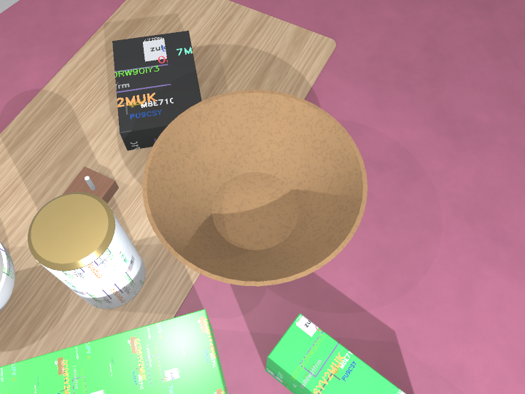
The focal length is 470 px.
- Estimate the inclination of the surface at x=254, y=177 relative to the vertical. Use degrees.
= 90
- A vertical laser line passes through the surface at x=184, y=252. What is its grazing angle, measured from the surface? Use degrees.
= 36
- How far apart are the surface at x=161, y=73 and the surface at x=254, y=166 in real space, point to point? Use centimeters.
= 16
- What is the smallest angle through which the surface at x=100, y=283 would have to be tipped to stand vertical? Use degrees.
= 0
